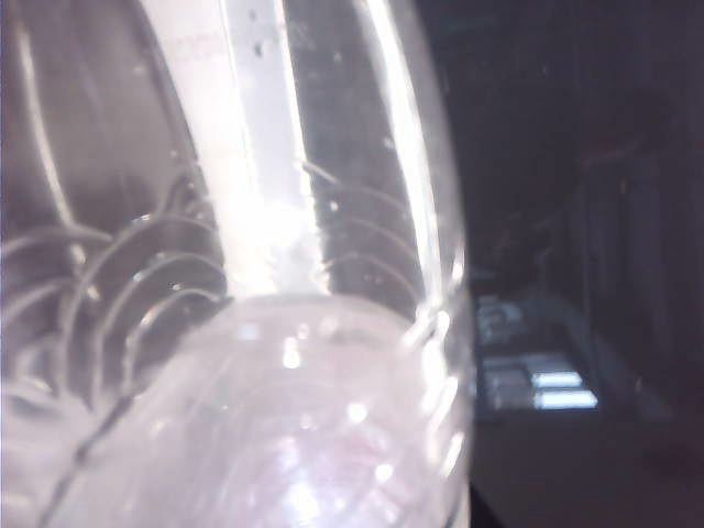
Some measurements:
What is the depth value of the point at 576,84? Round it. 0.45 meters
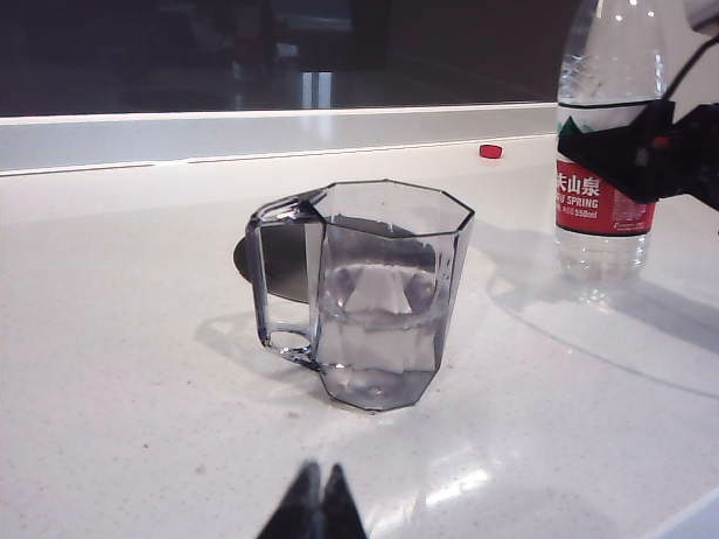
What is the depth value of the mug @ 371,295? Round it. 0.24 meters
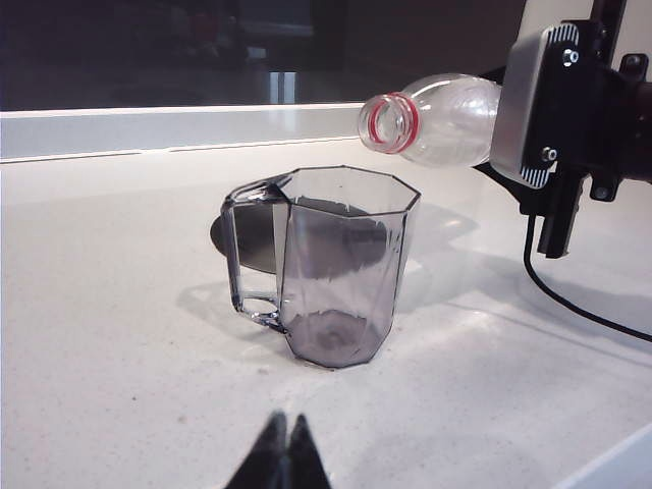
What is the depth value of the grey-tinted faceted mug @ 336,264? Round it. 0.24 meters
